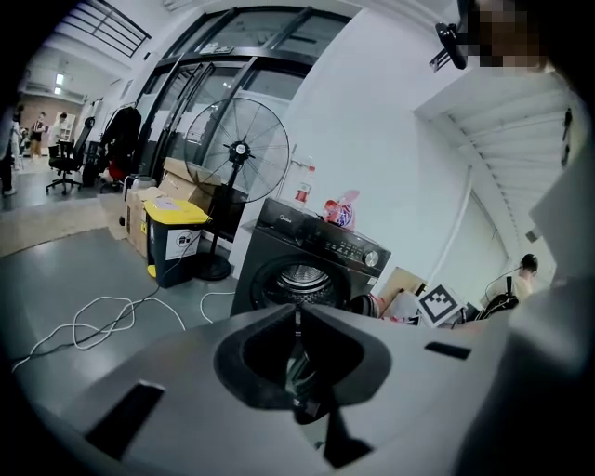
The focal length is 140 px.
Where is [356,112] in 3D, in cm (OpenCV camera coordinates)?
(55.4, -118.0, 101.7)

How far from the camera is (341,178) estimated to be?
1178 millimetres

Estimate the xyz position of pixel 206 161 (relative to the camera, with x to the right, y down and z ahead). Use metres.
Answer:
(-1.124, -0.931, 1.425)

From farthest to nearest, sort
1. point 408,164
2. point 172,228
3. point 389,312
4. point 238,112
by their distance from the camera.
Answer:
1. point 389,312
2. point 408,164
3. point 238,112
4. point 172,228

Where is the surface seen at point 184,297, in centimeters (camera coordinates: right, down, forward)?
(-79.9, 43.1, 78.0)

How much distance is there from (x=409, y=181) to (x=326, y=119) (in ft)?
3.349

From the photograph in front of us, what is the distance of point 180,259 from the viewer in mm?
788

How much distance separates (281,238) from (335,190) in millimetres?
875

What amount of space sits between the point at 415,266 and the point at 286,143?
6.239 ft

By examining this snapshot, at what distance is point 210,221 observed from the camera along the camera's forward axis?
88.2 centimetres

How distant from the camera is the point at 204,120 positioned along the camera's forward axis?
51.21 inches

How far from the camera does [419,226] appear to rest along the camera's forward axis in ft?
4.135

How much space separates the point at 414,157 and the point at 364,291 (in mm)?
1493

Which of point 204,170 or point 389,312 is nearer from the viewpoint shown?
point 204,170

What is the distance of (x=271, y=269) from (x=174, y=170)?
1.395 meters

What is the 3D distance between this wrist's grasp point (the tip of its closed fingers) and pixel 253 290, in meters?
0.604

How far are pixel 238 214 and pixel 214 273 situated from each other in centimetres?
82.8

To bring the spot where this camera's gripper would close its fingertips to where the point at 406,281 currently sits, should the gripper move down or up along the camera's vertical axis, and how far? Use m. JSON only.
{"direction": "down", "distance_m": 0.473}

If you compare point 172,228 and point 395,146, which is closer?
point 172,228

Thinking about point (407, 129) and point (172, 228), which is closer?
point (172, 228)

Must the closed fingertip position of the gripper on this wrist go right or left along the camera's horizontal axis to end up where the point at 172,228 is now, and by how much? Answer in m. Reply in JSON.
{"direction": "left", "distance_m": 0.737}

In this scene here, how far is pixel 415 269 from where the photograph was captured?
136.8 cm

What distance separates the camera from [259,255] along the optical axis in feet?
1.886

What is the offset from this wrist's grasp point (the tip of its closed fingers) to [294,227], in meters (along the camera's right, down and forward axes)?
(-0.024, -0.090, 0.428)

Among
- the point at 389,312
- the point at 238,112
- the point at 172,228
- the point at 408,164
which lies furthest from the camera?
the point at 389,312

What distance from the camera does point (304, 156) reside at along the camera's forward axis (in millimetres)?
1140

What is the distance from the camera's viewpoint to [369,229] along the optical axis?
4.174ft
